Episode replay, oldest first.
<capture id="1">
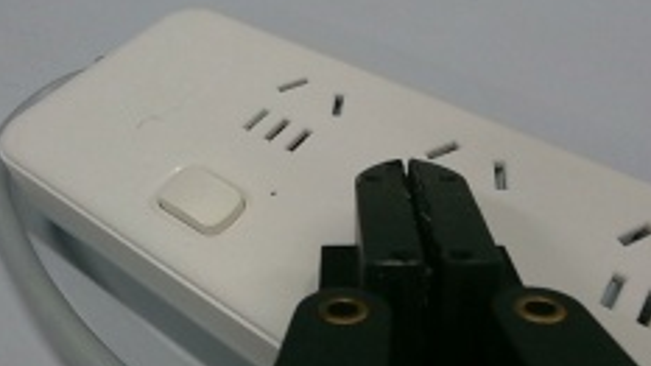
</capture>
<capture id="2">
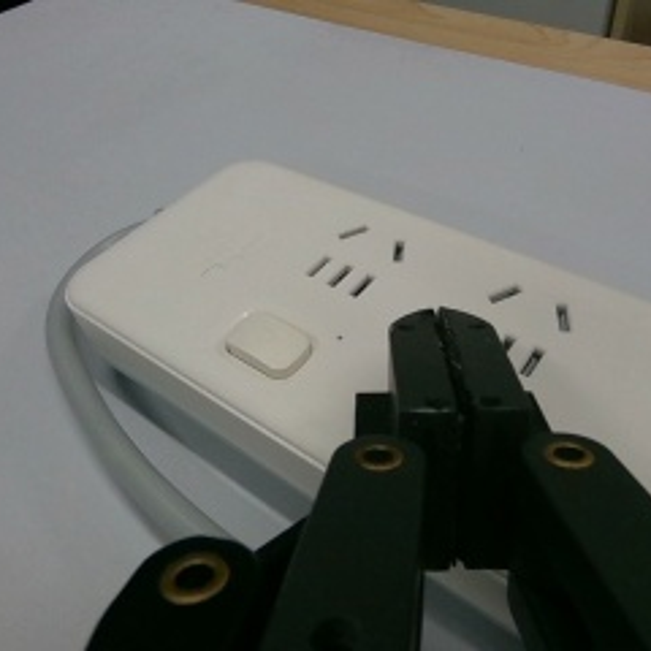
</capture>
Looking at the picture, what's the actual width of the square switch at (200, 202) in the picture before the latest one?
1.1cm
